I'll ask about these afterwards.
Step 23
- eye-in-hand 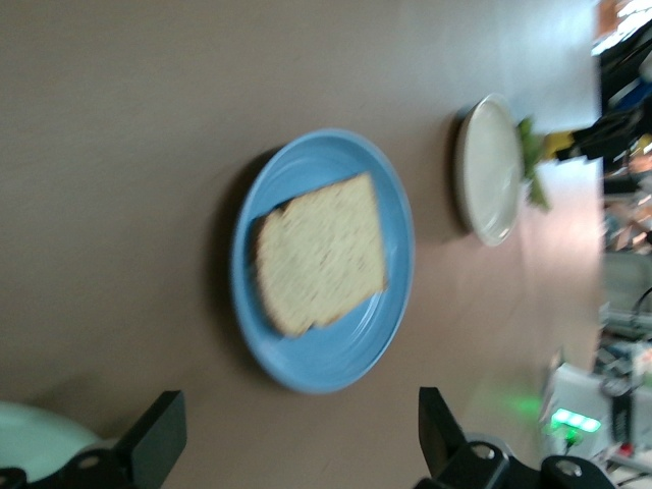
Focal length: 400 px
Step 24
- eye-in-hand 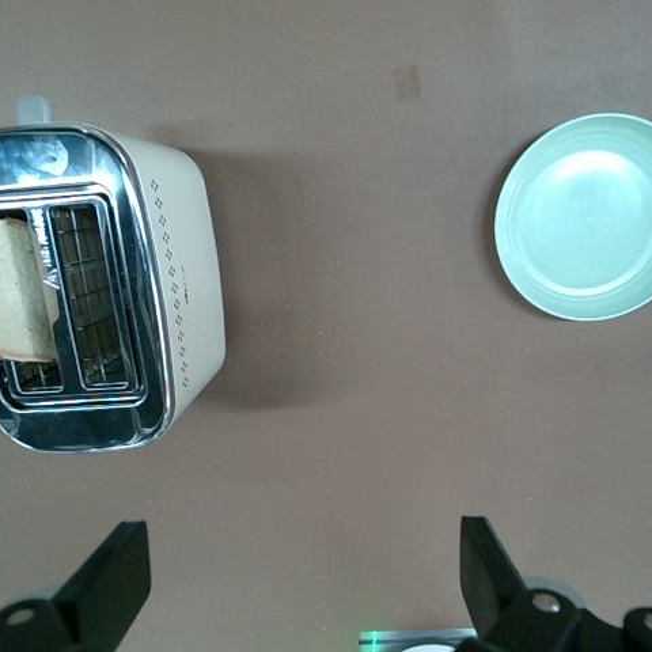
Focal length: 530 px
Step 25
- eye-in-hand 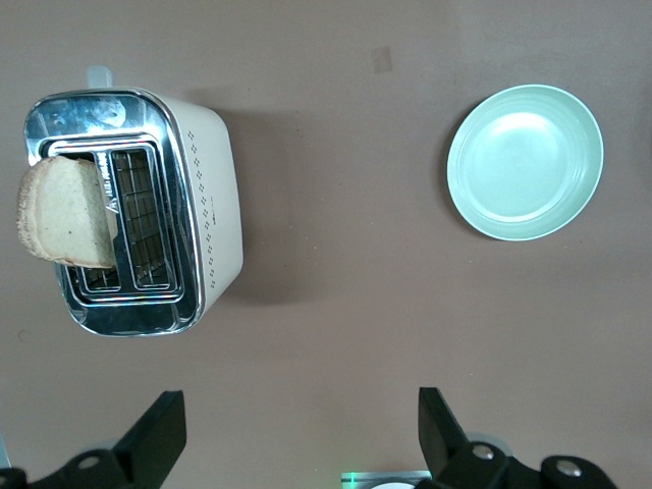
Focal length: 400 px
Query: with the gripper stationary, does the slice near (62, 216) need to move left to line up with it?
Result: no
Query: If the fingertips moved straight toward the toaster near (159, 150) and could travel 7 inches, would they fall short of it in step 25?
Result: yes
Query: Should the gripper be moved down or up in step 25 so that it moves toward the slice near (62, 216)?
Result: up
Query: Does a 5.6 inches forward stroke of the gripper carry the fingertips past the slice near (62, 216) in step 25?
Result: no
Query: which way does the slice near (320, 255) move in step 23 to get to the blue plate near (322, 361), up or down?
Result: down
